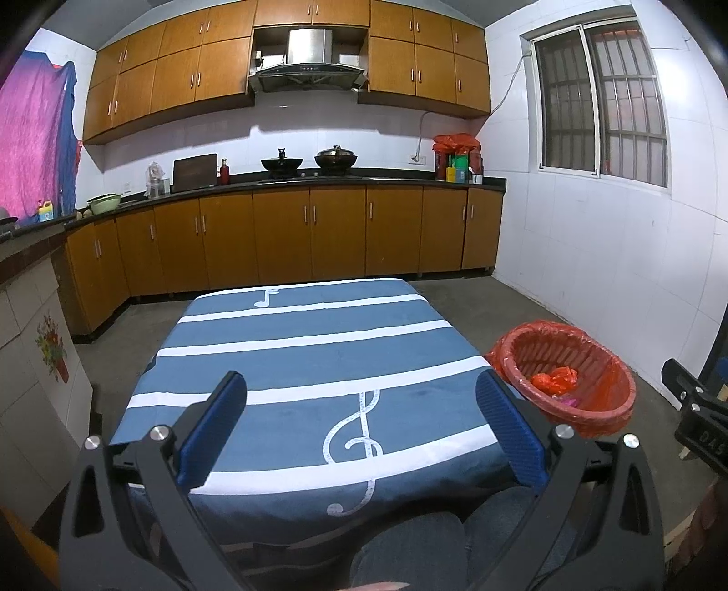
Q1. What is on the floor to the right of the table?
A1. A red bin with a plastic liner.

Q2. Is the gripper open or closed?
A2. It is open.

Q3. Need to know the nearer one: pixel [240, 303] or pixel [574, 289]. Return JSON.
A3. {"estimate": "pixel [240, 303]"}

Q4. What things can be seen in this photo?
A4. There is a table with a blue and white striped cloth, wooden cabinets, a range hood, two dark pans, a red lined bin, a barred window and a pink and blue curtain.

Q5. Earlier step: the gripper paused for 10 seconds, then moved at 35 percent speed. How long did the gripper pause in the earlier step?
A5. The gripper paused for 10 seconds.

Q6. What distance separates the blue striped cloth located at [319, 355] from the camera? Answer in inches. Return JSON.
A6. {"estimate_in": 16.8}

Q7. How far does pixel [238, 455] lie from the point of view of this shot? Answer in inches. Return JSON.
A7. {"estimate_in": 9.6}

